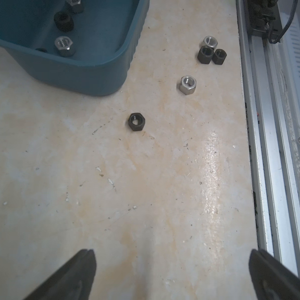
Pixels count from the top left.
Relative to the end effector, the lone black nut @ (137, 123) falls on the left.
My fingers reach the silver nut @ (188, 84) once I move 3.3 cm right, 6.7 cm up and 22.1 cm forward.
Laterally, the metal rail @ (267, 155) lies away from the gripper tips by 14.5 cm right.
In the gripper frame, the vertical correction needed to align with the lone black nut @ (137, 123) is 2.4 cm up.
